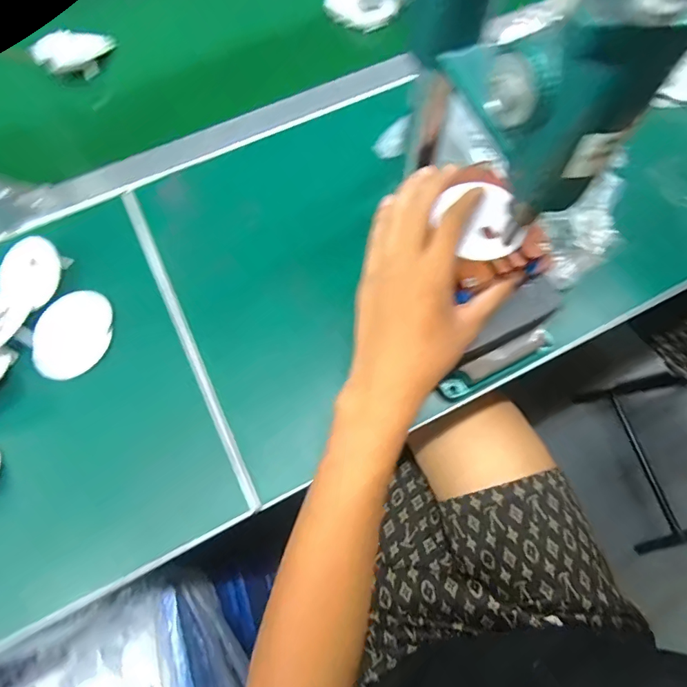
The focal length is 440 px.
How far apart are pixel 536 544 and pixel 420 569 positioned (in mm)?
112

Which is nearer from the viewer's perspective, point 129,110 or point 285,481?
point 285,481

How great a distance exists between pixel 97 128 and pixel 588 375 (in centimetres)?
107.9

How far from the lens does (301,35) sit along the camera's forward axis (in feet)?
2.043

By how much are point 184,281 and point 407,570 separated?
0.351m

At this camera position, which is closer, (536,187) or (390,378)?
(536,187)

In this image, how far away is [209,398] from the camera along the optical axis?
373 mm

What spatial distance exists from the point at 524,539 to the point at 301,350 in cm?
27.8

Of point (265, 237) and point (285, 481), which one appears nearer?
point (285, 481)

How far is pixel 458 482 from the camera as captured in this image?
1.536ft

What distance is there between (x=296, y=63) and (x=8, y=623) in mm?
709

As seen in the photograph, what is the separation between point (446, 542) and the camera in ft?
1.527

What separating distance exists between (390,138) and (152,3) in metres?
0.484

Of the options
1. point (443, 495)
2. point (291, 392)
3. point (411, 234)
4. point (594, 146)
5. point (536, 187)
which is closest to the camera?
point (594, 146)

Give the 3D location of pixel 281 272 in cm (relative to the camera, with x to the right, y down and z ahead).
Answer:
(-6.1, -6.9, 43.0)

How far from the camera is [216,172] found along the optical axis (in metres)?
0.426

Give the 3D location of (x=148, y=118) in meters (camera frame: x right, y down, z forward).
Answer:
(-0.290, -0.335, 0.659)

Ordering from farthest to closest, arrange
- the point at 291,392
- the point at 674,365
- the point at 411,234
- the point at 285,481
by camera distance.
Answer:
the point at 674,365, the point at 291,392, the point at 285,481, the point at 411,234

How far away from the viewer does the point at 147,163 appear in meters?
0.455

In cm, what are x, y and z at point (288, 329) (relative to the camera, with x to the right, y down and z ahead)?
(-5.3, -1.4, 42.5)

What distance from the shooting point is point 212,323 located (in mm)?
404

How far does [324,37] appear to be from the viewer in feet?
2.026

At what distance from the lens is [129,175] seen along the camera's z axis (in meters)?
0.454
